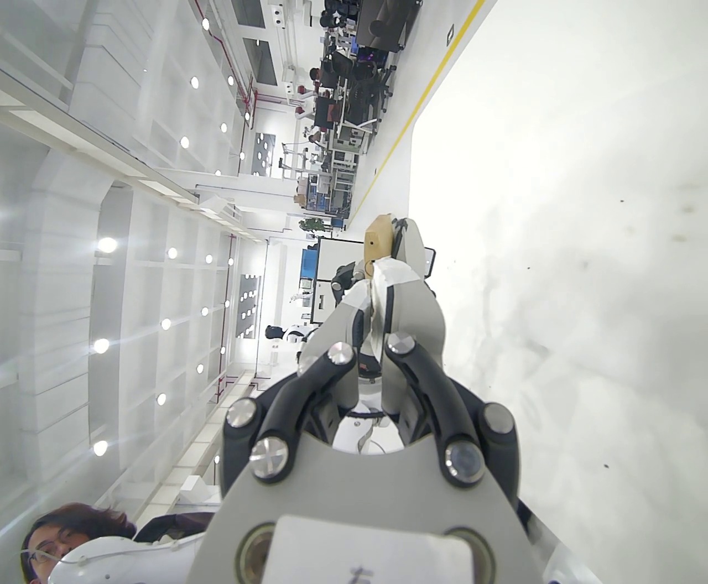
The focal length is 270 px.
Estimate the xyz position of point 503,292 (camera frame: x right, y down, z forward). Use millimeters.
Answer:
(152, 14, 283)

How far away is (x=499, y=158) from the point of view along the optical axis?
29.9cm

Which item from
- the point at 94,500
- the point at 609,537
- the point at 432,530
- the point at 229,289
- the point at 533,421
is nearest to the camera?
the point at 432,530

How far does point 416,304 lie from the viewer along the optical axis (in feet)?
0.324

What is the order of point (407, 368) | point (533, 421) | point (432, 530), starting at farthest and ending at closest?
1. point (533, 421)
2. point (407, 368)
3. point (432, 530)

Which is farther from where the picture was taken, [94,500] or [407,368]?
[94,500]

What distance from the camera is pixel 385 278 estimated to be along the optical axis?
10.5 centimetres

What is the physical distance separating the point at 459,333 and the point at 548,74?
0.975 ft

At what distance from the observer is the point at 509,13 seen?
0.282 metres

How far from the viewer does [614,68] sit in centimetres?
16.8

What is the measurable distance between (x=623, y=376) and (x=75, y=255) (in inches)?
166.59

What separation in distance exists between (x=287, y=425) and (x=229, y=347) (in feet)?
20.971

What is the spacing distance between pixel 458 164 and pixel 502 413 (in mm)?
398

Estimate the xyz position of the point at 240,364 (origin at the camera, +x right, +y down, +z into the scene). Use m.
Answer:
(-2.624, 1.844, 5.682)

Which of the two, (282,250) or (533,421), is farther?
(282,250)

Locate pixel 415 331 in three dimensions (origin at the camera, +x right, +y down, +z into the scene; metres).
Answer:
(0.020, 0.019, 0.097)

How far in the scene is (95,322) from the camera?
2970mm

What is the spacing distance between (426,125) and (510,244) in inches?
14.68

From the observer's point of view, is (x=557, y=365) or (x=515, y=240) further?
(x=515, y=240)

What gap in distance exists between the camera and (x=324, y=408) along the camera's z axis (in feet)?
0.265

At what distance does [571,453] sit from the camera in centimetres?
19.7

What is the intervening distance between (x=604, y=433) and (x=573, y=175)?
0.624 ft

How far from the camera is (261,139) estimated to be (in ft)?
18.294
